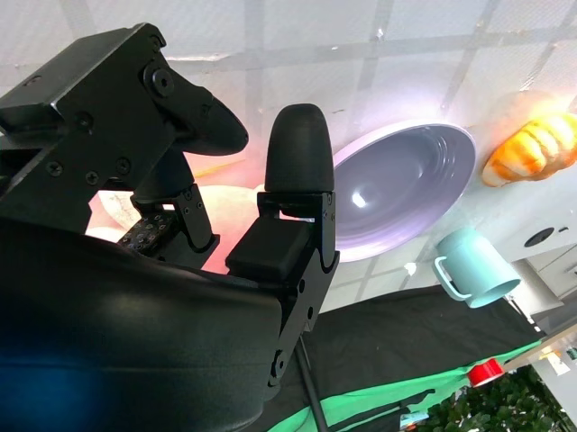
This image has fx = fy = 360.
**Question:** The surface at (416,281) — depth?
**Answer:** Close to 61.1cm.

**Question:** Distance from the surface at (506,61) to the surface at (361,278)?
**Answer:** That's roughly 34.6cm.

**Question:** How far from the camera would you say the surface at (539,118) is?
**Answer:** Somewhere near 36.6cm.

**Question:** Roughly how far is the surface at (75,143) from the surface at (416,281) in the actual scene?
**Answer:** About 61.3cm, straight-line.

